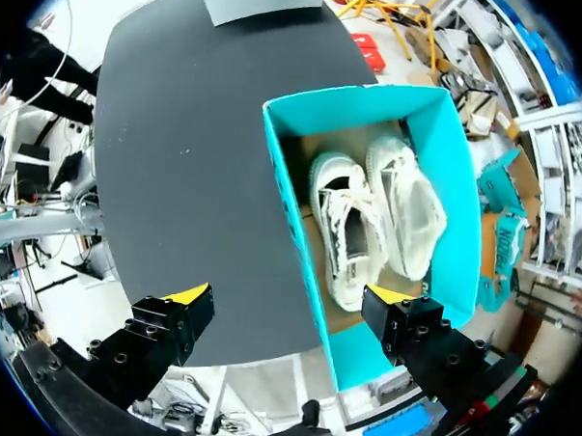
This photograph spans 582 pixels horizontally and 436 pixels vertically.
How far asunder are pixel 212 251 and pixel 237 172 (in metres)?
0.15

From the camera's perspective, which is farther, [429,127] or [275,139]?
[429,127]

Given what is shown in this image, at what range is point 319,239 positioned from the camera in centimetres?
35.5

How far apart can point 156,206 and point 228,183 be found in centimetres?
15.1

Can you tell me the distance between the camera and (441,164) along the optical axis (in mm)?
274

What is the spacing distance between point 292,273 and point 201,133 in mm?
305

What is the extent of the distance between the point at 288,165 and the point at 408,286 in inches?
13.96

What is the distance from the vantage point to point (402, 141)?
348 millimetres

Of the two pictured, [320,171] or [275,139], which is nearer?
[275,139]

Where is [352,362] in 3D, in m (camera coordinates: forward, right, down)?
(0.274, 0.106, 0.247)

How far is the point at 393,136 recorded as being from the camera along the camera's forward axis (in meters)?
0.35

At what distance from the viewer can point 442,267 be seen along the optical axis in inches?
12.45

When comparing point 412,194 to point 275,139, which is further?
point 412,194

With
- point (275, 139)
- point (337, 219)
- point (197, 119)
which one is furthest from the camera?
point (197, 119)

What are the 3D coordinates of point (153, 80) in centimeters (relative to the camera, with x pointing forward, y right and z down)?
(30.2, -30.8, -31.0)

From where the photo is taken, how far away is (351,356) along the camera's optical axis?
0.29 meters

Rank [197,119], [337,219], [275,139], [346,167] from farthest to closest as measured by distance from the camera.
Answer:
[197,119] → [346,167] → [337,219] → [275,139]

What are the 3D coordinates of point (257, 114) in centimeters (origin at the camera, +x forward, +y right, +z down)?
(33.2, -6.1, -18.7)

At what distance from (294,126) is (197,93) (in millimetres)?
226

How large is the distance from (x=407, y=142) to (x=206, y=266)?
45.6 centimetres

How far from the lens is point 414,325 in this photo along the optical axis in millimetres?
63

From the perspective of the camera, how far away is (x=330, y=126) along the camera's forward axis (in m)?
0.32

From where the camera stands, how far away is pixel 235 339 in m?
0.36
